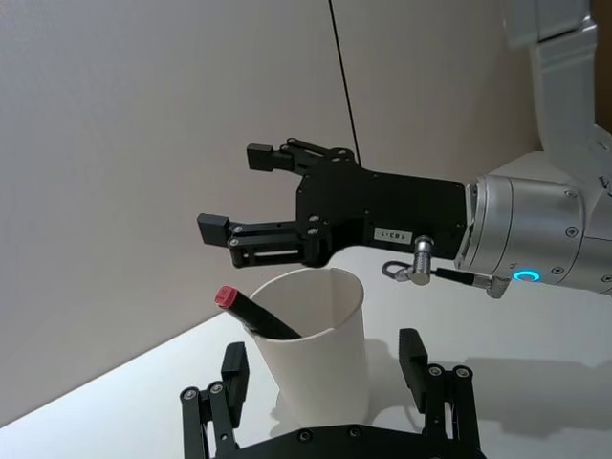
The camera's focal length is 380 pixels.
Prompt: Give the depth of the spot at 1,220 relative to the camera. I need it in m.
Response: Approximately 0.335 m.

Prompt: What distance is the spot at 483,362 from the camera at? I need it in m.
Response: Approximately 0.320 m.

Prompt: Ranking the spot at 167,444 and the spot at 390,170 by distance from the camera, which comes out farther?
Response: The spot at 390,170.

